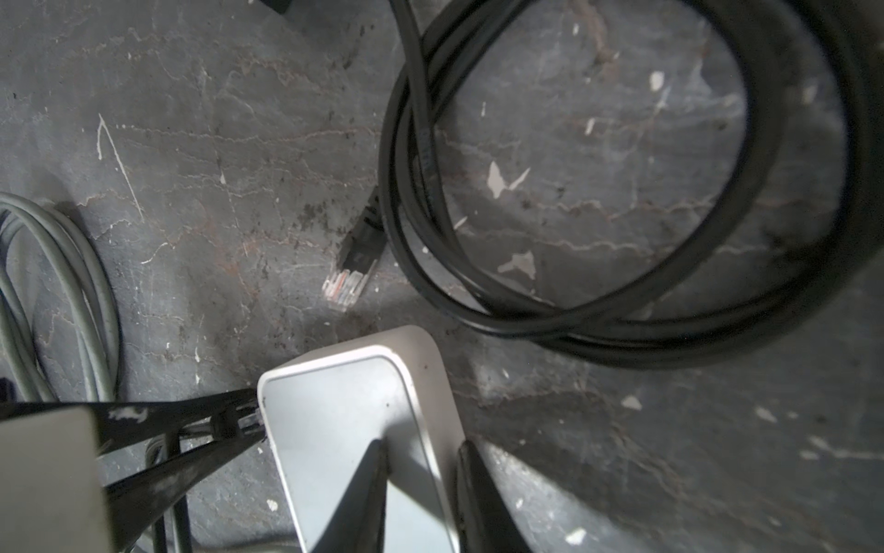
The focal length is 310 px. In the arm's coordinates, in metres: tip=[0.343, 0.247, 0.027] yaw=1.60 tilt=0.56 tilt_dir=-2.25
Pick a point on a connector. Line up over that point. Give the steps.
Connector: pixel (363, 244)
Spot straight below the gripper: (420, 454)
Offset right in the picture ≈ -0.024 m
Offset up in the picture ≈ 0.060 m
Picture right, in the arm's axes = (cos(yaw), sin(yaw)) = (cos(1.60), sin(1.60)) = (-0.029, 1.000)
Picture up, in the arm's axes = (-sin(yaw), cos(yaw)) = (-1.000, -0.029)
Move = offset right × picture right + offset up × picture up = -0.024 × (-0.029, 1.000) + 0.060 × (-1.000, -0.029) = (-0.059, -0.026) m
Goal = tip + move = (0.343, 0.247) + (-0.059, -0.026) = (0.284, 0.221) m
Distance to move = √((-0.059)² + (-0.026)²) = 0.064 m
Lined up already (within 0.02 m)? 0.064 ≥ 0.02, so no
